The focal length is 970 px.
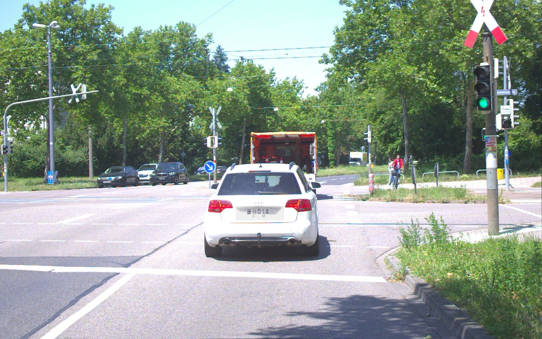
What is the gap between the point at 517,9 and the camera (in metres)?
54.3

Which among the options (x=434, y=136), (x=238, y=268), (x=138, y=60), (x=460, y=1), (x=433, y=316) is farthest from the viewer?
(x=138, y=60)

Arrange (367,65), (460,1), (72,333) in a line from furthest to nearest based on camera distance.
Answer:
1. (367,65)
2. (460,1)
3. (72,333)

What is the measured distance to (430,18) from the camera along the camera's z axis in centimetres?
5643

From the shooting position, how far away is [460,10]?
180ft

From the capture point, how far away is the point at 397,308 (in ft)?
32.4

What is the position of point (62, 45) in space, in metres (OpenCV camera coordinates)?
(-14.63, -8.47, 68.60)

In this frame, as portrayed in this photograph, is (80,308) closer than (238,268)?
Yes

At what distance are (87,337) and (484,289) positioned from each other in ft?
13.5

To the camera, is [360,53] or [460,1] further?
[360,53]

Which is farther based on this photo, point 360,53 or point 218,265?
point 360,53

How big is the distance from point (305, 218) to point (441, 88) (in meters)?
45.5

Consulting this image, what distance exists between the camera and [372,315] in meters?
9.33

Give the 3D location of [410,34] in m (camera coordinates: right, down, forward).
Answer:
(8.88, -8.24, 60.93)

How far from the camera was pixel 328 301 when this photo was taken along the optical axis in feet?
34.0

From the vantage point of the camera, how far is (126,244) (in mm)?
17004

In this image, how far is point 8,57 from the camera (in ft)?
219

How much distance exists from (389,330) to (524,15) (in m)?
47.0

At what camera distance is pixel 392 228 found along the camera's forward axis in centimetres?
1954

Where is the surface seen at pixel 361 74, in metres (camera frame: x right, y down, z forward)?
(6.35, -6.23, 66.28)

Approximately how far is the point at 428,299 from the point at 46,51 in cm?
5982

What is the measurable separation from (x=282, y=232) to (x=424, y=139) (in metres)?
64.1

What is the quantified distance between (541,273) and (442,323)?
56.4 inches
